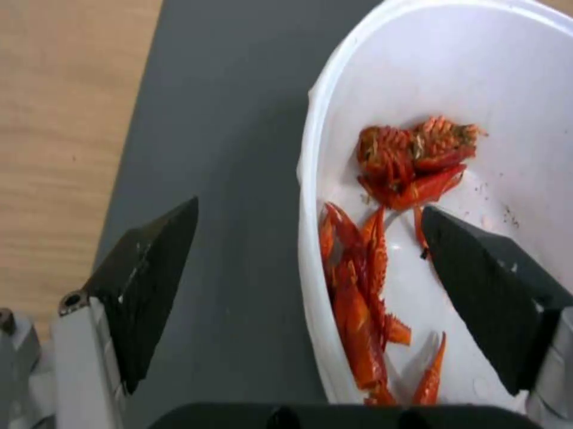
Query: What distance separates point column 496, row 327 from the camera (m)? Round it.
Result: 0.09 metres, roughly.
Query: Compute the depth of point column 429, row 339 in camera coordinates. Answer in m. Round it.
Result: That's 0.18 metres.
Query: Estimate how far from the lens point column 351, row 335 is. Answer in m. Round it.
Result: It's about 0.14 metres away.
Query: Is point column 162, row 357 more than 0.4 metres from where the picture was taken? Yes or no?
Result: No
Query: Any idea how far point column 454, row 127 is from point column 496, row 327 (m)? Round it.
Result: Roughly 0.13 metres in a straight line.
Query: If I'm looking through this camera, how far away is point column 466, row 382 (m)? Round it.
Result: I'd estimate 0.17 metres.
